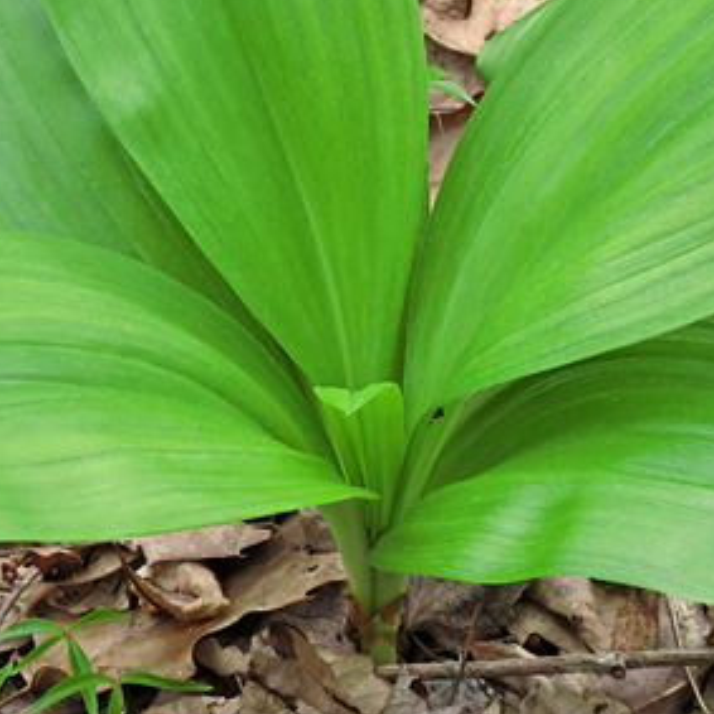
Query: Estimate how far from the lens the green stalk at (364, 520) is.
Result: Close to 44.3 cm.
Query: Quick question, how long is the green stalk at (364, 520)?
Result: Approximately 7.0 cm.
